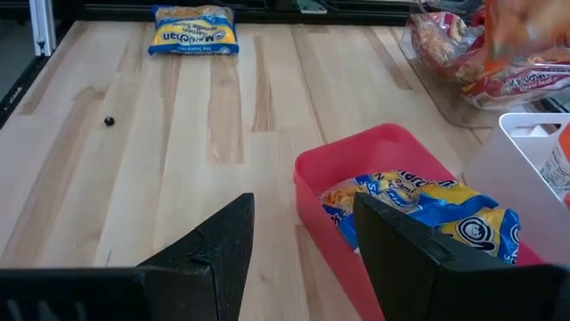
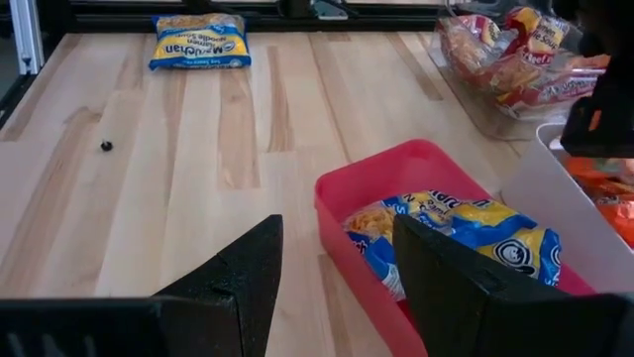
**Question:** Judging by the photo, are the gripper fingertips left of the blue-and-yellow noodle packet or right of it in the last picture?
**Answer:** right

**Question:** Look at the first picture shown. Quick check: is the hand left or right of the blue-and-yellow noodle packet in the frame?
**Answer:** right

